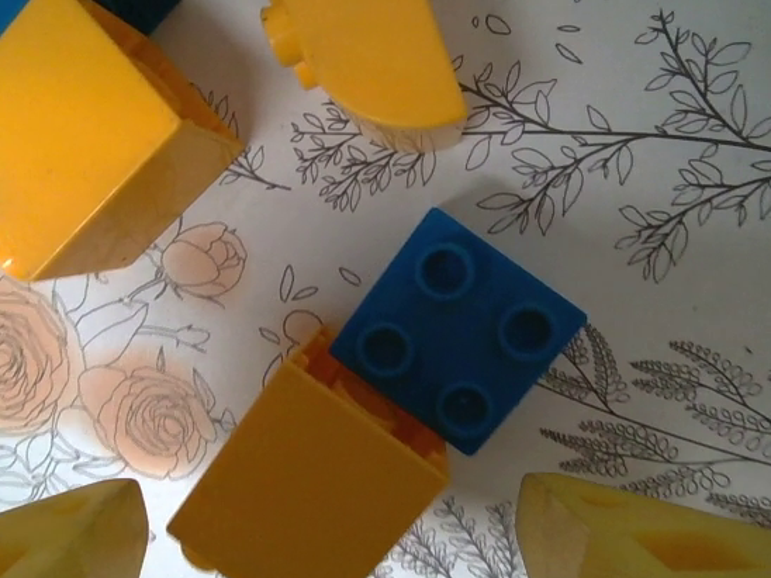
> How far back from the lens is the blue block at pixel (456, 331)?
About 9.1cm.
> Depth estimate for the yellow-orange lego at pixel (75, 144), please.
8.7cm.
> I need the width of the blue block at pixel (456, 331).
Approximately 3.1cm.
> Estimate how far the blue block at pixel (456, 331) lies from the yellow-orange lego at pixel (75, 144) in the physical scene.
About 6.9cm.
